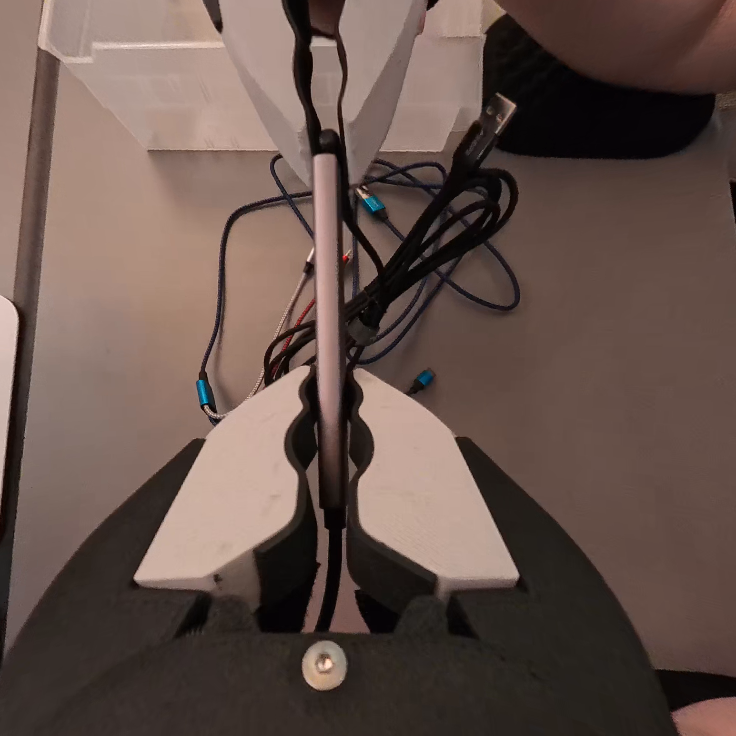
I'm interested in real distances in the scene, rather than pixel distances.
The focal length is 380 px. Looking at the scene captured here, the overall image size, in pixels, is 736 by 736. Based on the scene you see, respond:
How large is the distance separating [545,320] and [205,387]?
0.27 meters

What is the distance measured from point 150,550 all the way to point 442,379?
10.47 inches

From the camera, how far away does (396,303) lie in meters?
0.32

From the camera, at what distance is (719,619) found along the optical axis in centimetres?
27.7

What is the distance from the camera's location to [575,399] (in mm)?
308

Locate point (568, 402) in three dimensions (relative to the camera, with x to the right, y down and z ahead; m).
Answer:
(0.151, 0.029, 0.308)

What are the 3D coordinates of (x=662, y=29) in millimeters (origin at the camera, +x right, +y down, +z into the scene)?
(187, -216, 286)

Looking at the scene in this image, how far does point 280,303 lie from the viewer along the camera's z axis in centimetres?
32.1

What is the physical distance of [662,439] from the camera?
0.30 meters

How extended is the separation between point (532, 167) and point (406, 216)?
11.2 centimetres

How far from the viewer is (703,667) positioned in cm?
27.0

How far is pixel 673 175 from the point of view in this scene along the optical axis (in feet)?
1.14

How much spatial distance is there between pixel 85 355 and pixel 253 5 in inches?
11.49

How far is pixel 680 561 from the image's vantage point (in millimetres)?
284

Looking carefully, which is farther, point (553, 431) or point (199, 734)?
point (553, 431)

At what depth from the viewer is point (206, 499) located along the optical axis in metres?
0.07

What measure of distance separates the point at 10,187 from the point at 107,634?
0.46 m

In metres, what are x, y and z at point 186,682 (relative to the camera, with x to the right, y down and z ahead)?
(-0.023, 0.040, 0.043)

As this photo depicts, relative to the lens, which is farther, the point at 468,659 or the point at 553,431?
the point at 553,431

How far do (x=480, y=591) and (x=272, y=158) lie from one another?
36.8cm
